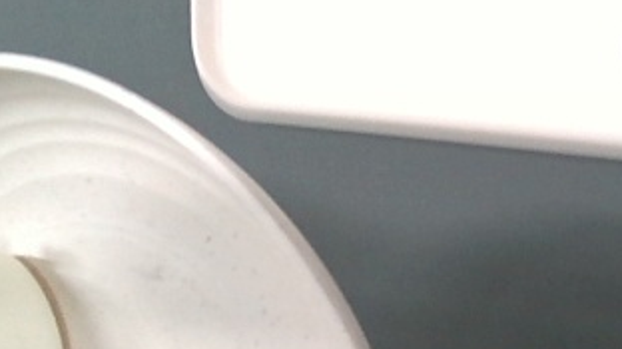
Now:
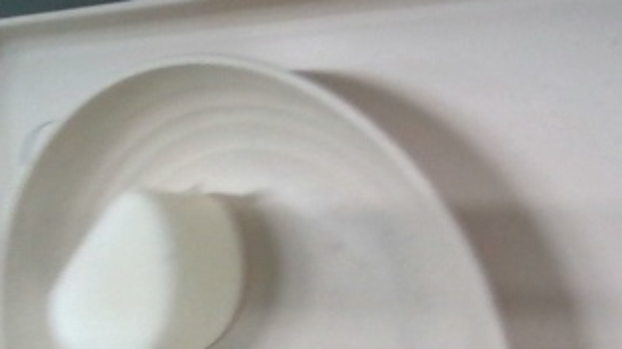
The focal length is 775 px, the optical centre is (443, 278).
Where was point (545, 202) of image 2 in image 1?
out of view
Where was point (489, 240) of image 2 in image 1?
out of view
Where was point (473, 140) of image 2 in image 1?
out of view
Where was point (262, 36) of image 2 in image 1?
out of view
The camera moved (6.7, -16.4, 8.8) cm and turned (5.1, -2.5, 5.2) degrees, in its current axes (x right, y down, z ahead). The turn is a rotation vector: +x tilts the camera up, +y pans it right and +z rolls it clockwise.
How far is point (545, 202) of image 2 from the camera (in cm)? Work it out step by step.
In image 1: out of view, so can't triangulate
Depth by eye ≈ 21.0 cm
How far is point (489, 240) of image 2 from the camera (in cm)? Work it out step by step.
In image 1: out of view, so can't triangulate
Depth by eye ≈ 21.8 cm
